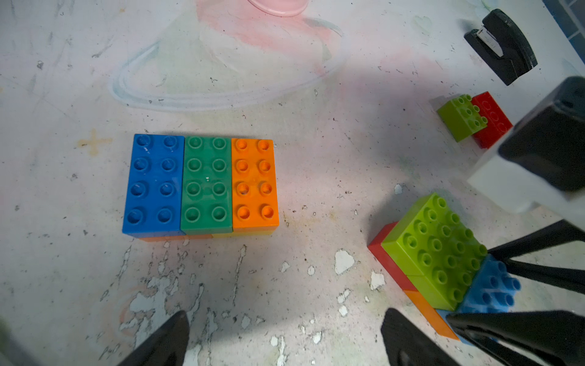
If the image's left-right axis were kept as is, which side of the loose lime brick @ (460, 118) would the dark blue brick @ (153, 184) be on: right or left?
Answer:
Left
Scanning the image like a line of English text, which would you come to first, the black stapler or the dark blue brick @ (153, 184)?
Answer:
The dark blue brick
If a sheet slid horizontally across the camera's lens and covered the black stapler before the green brick @ (205, 186), which side did it come in from, left or right?
Answer:
Right
Spin the picture half a turn in its own plane. Which side of the loose red brick @ (492, 120) is the orange top brick @ (255, 184) on then, left or right?
Answer:
Right
For an observer opposite the camera and looking at it, does the red base brick @ (384, 253) appear to the left of the loose red brick @ (492, 120)?
Answer:
No
Pushing a blind up over this picture from the bottom, which disappears first: the dark blue brick @ (153, 184) or the black stapler?
Answer:
The dark blue brick
